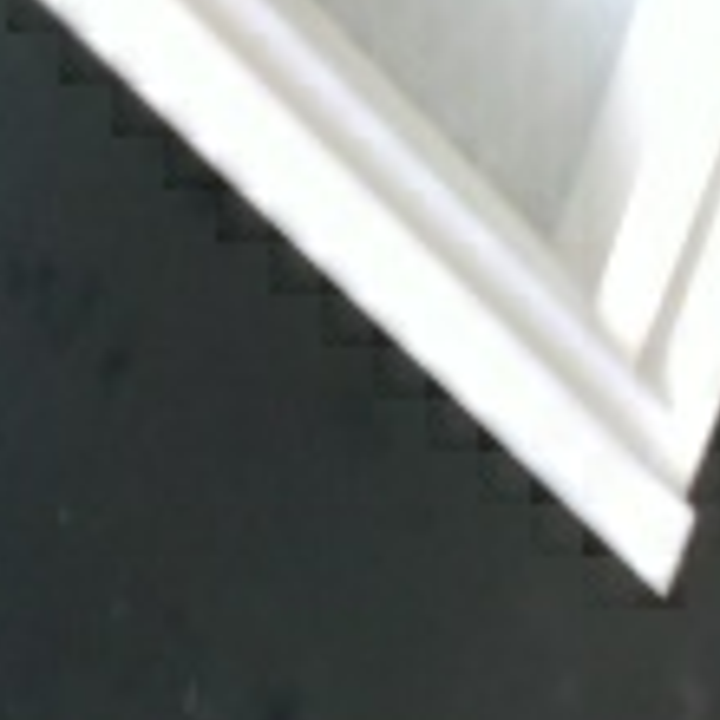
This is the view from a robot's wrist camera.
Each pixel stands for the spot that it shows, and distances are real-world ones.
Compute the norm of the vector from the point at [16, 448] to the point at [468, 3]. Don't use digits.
Eight centimetres.
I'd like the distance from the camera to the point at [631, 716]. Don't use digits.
Nineteen centimetres.
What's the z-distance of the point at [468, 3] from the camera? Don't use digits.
Sixteen centimetres.
